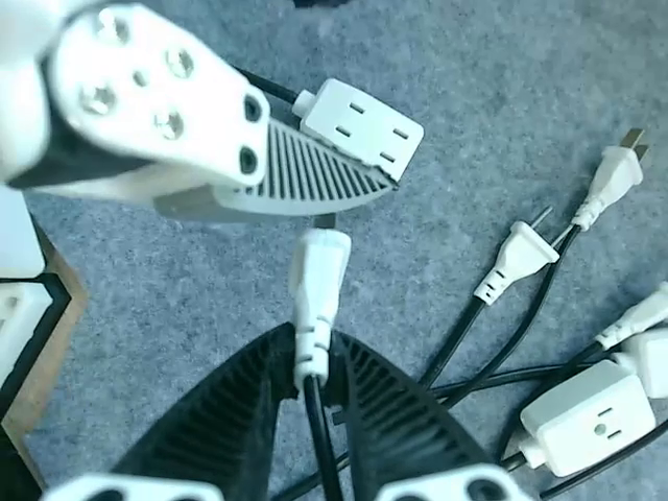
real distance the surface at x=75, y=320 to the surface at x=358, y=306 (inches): 5
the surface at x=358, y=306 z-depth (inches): 8
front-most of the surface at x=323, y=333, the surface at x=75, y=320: surface at x=323, y=333
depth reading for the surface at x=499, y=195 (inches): 9
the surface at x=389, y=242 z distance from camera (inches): 8
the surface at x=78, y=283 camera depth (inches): 8
